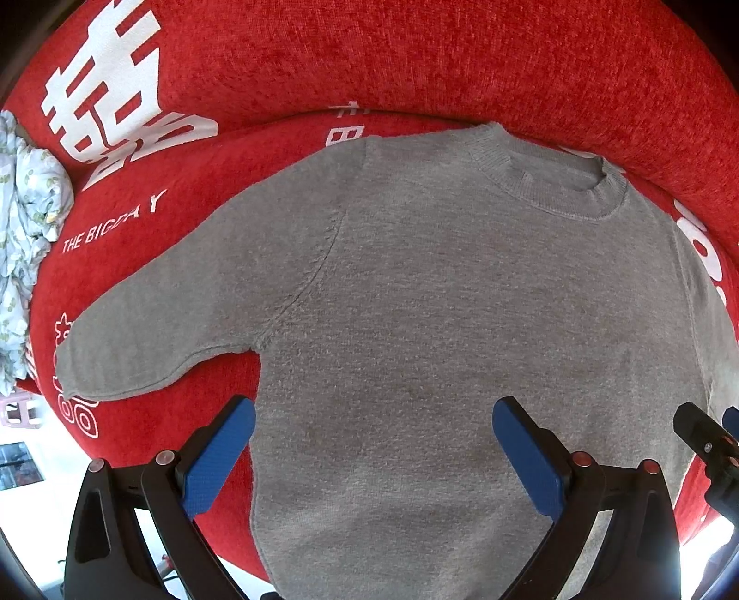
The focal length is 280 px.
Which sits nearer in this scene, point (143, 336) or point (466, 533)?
point (466, 533)

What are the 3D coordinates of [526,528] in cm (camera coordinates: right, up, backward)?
(12.4, -17.3, -15.1)

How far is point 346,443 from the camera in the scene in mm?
170

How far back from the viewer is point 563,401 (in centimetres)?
16.7

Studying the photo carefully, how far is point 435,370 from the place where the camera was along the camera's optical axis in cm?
17.8

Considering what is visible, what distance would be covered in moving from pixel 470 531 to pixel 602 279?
22.7 cm

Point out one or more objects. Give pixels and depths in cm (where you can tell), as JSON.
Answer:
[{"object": "red sofa seat", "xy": [194, 194], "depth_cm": 23.8}, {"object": "crumpled light patterned cloth", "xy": [27, 221]}, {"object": "small grey knit sweater", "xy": [439, 295], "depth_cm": 18.6}]

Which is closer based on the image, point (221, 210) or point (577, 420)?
point (577, 420)

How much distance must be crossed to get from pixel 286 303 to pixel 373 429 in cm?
10.3

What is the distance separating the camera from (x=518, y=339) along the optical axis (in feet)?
0.587

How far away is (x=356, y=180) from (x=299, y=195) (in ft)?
0.150

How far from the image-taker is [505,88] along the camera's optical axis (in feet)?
0.514

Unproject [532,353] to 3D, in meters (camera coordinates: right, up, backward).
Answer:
(0.114, -0.030, -0.176)

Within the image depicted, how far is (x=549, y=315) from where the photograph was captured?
180 millimetres

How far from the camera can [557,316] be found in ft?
0.587

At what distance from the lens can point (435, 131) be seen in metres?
0.216

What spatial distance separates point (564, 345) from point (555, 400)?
0.137ft
